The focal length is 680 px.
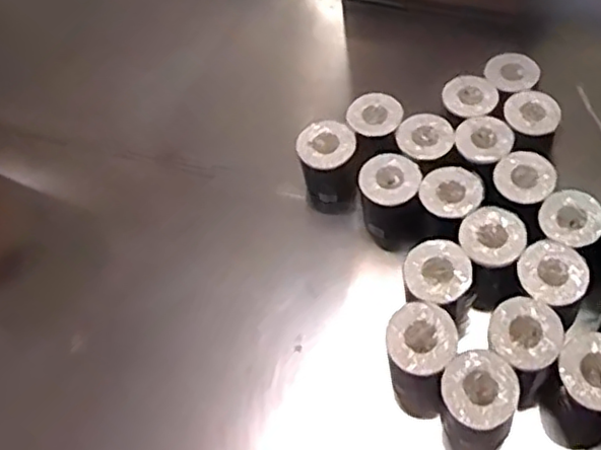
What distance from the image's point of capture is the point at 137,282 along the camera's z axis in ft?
3.691

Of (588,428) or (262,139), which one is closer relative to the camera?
(588,428)

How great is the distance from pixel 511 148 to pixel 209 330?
1.739ft

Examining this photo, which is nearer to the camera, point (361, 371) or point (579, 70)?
point (361, 371)

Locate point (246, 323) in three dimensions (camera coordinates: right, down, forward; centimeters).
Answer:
(-7.3, 13.9, 107.1)

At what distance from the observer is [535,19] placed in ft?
4.589

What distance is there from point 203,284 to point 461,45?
75.1 centimetres

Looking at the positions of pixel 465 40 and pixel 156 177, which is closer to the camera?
pixel 156 177

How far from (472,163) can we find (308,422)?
0.436 m

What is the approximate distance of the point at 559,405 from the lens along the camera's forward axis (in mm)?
932

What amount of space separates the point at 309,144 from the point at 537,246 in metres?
0.390

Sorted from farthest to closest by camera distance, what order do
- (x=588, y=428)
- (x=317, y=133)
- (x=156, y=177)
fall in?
(x=156, y=177) > (x=317, y=133) > (x=588, y=428)

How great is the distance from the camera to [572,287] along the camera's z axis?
0.892 meters

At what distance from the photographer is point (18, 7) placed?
1646mm

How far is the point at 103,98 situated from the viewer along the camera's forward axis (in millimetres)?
1338

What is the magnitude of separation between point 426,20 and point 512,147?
1.802 ft

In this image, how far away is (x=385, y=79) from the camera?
1.393m

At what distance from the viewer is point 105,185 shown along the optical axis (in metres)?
1.280

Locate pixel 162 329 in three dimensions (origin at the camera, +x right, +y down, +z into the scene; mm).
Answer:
(-195, 146, 1090)

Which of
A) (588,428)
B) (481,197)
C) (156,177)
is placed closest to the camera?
(588,428)

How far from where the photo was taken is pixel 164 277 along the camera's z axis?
3.689 ft

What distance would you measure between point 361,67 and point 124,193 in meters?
0.524

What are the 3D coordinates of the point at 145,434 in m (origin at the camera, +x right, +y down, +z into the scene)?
(-0.201, 0.275, 1.033)
